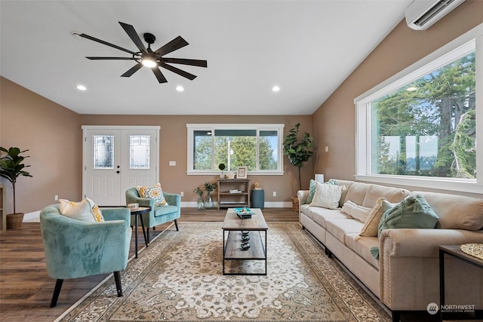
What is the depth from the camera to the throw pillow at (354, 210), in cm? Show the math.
Opposite edges: (343, 204), (368, 216)
True size parallel to the image plane ≈ 34.8 cm
Apparent size = √((368 - 343)² + (216 - 204)²) = 28 px
Focal length ≈ 210 px
Depth = focal length × true size / apparent size = 210 × 34.8 / 28 = 261.0 cm
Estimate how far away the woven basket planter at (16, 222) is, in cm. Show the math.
Opposite edges: (6, 218), (23, 218)
True size parallel to the image plane ≈ 30.9 cm
Apparent size = 23 - 6 = 17 px
Depth = focal length × true size / apparent size = 210 × 30.9 / 17 = 381.7 cm
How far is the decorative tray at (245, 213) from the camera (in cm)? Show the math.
Opposite edges: (236, 214), (254, 212)
True size parallel to the image plane ≈ 22.8 cm
Apparent size = √((254 - 236)² + (214 - 212)²) = 18 px
Depth = focal length × true size / apparent size = 210 × 22.8 / 18 = 266.0 cm
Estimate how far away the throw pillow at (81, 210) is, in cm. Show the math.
Opposite edges: (59, 210), (100, 210)
True size parallel to the image plane ≈ 36.4 cm
Apparent size = 100 - 59 = 41 px
Depth = focal length × true size / apparent size = 210 × 36.4 / 41 = 186.4 cm
